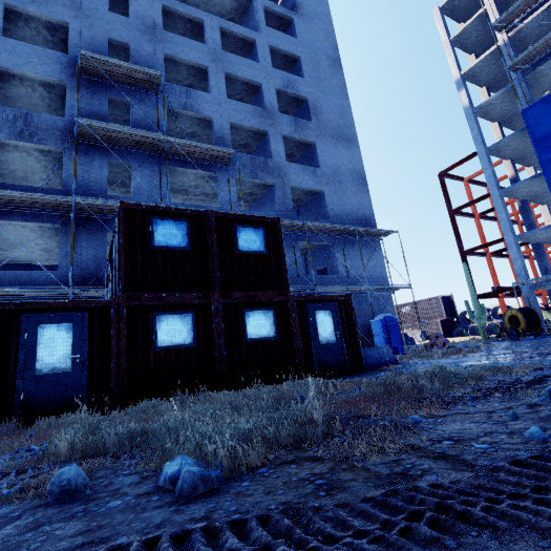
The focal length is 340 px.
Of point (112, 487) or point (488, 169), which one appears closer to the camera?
point (112, 487)

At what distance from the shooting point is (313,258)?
2569 centimetres

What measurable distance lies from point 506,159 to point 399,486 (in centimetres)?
3697

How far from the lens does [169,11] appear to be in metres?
21.7

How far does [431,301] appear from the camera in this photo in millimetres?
38896

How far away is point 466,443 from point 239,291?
7388 millimetres

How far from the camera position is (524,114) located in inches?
979

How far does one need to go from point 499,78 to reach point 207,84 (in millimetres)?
27654

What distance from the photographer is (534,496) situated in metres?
1.82

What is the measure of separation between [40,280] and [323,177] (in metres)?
18.5

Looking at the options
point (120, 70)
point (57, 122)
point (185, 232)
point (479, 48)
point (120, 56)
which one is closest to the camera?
point (185, 232)

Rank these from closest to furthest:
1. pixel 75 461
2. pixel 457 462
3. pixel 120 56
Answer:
pixel 457 462 → pixel 75 461 → pixel 120 56

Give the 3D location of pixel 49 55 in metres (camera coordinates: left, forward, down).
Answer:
(11.76, 16.67, -11.50)

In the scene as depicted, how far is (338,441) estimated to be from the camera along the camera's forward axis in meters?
3.35

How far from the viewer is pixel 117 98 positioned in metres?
18.0

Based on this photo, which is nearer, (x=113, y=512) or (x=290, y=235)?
(x=113, y=512)

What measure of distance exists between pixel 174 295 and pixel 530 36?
36.3 metres

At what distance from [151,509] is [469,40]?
1688 inches

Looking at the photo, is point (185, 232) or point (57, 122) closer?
point (185, 232)

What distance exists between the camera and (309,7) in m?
29.0

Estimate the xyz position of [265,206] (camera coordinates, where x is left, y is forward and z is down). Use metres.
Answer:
(0.81, 24.01, -5.04)

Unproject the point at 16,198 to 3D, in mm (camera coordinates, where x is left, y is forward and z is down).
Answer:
(10824, 13466, -3220)

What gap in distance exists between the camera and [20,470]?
11.4 feet
